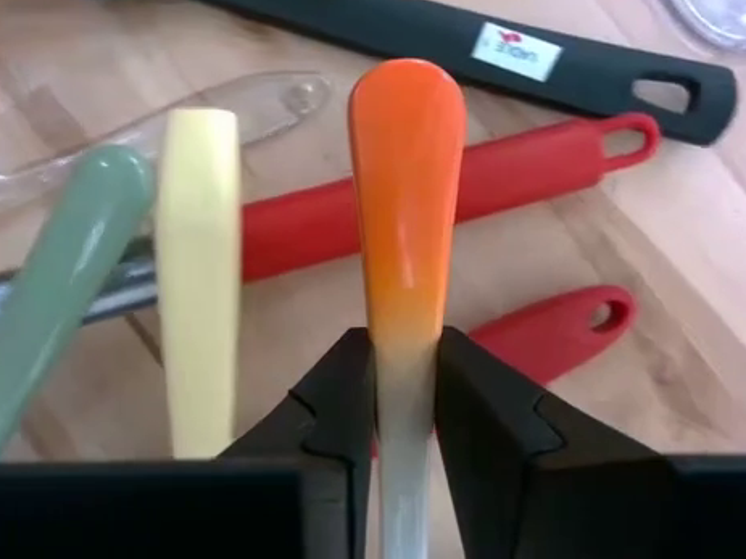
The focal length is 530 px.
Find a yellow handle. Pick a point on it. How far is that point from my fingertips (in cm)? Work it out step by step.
Where the fingertips would meet: at (416, 359), depth ≈ 10.9 cm
Yellow handle: at (198, 169), depth ≈ 11.7 cm
Ahead = object depth − fingertip depth = 11.7 − 10.9 = 0.8 cm
Right of the fingertips ≈ -4.8 cm
Down from the fingertips ≈ -4.1 cm
Distance = √(ahead² + right² + down²) = √(0.8² + (-4.8)² + (-4.1)²) = 6.4 cm
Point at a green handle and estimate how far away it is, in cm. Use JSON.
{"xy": [92, 227], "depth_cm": 12.2}
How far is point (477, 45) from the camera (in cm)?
15.4
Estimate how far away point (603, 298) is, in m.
0.15
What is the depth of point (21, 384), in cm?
12.5
